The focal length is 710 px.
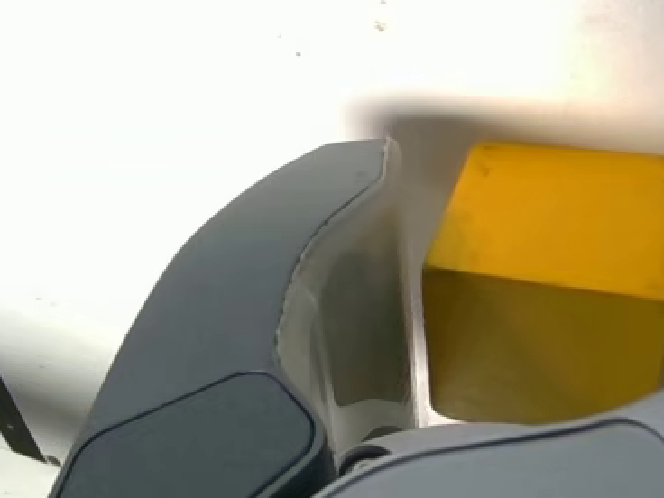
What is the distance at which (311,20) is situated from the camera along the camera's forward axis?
14.0cm

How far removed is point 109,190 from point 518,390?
128mm

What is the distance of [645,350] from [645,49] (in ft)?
0.172

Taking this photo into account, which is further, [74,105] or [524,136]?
[74,105]

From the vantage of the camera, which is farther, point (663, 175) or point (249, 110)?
point (249, 110)

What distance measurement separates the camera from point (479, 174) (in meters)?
0.130

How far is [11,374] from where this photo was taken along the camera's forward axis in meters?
0.294

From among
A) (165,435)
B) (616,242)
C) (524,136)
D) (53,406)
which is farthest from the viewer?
(53,406)

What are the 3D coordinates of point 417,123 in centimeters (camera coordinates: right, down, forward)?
(1.8, -2.6, 14.6)

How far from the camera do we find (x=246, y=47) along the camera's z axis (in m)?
0.150

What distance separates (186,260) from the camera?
0.095 metres

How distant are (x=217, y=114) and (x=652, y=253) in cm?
10.1

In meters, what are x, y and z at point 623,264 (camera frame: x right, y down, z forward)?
(0.045, 0.002, 0.107)

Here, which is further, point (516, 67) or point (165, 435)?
point (516, 67)

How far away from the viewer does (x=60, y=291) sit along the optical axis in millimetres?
240

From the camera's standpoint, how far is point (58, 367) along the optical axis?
0.276 meters

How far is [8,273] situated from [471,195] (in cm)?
18.1

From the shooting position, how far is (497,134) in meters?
0.140

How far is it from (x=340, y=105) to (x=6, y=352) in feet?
0.646

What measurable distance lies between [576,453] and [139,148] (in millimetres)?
148

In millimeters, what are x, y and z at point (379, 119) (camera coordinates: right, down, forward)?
(10, -28, 149)

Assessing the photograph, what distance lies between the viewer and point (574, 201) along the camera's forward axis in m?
0.120

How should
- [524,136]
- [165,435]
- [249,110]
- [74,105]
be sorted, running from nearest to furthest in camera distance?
[165,435] < [524,136] < [249,110] < [74,105]
